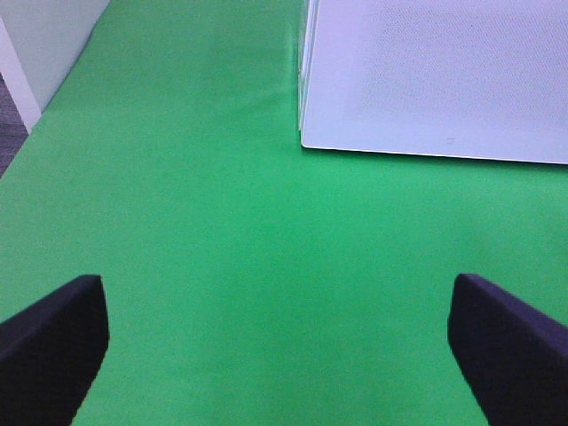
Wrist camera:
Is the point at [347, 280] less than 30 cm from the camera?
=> No.
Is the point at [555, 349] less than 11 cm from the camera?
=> Yes.
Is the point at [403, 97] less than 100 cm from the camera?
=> Yes.
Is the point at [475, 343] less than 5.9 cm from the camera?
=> No.
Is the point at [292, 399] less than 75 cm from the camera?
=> Yes.
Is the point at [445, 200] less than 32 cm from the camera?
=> No.
